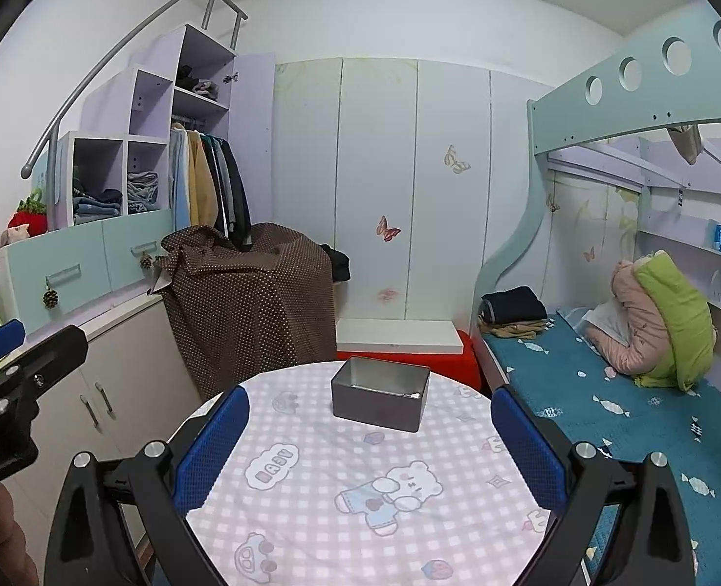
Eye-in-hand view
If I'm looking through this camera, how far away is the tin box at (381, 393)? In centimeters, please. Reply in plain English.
Measured from the camera, the tin box at (381, 393) is 42.6 cm away.
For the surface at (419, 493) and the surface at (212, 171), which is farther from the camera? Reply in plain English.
Of the surface at (419, 493) and the surface at (212, 171), the one farther from the camera is the surface at (212, 171).
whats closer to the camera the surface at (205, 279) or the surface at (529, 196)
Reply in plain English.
Out of the surface at (205, 279) and the surface at (529, 196), closest to the camera is the surface at (205, 279).
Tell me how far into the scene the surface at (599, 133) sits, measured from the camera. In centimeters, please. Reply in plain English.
The z-distance from the camera to the surface at (599, 133) is 69.7 cm.
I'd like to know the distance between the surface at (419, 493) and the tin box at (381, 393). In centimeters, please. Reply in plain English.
The vector from the surface at (419, 493) to the tin box at (381, 393) has a length of 15.8 cm.
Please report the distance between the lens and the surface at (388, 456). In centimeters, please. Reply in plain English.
The surface at (388, 456) has a depth from the camera of 38.3 cm.
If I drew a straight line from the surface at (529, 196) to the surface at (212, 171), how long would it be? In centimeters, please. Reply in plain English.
Straight-line distance, the surface at (529, 196) to the surface at (212, 171): 157.3 cm.
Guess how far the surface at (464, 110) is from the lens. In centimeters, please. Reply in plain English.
The surface at (464, 110) lies at roughly 130.1 cm from the camera.
